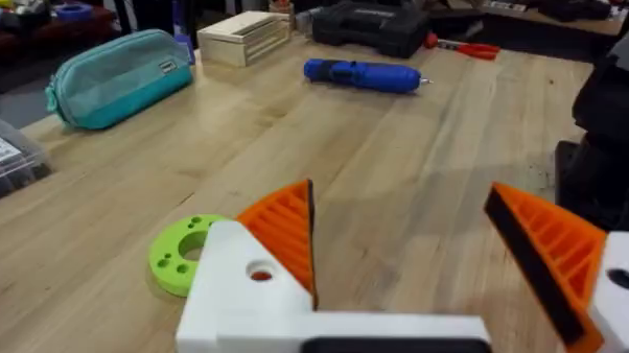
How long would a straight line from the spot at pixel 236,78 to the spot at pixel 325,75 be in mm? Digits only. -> 167
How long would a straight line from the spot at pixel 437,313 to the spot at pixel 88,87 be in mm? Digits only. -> 530
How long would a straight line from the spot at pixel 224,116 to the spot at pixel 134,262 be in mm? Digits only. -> 294
